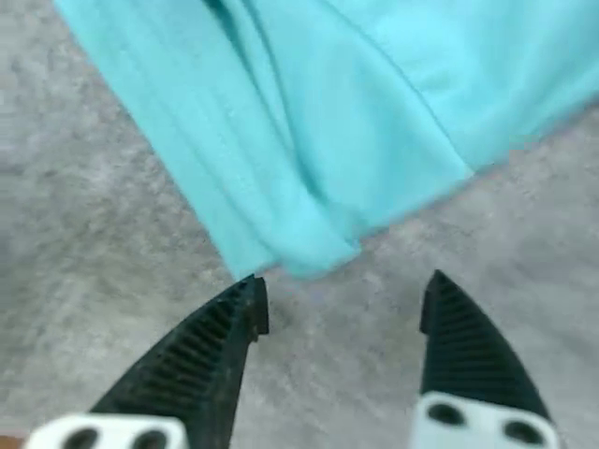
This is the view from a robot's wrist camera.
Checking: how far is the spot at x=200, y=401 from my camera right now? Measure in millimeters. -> 82 millimeters
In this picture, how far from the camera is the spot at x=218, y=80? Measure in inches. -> 5.0 inches
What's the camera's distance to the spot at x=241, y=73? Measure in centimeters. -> 12.7 centimeters
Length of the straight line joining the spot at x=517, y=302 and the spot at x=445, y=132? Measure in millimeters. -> 75 millimeters
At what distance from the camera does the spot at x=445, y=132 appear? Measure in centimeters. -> 13.2 centimeters
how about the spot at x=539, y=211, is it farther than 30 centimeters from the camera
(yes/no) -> No
